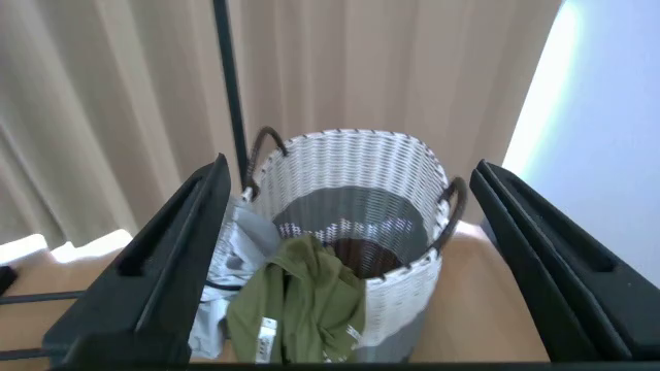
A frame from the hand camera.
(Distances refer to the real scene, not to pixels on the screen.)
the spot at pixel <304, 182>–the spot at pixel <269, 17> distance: 0.347 m
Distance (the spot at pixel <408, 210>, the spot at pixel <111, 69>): 0.713 m
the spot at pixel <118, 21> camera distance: 0.640 m
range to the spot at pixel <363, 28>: 0.730 m
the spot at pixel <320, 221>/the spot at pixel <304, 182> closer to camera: The spot at pixel <304, 182>
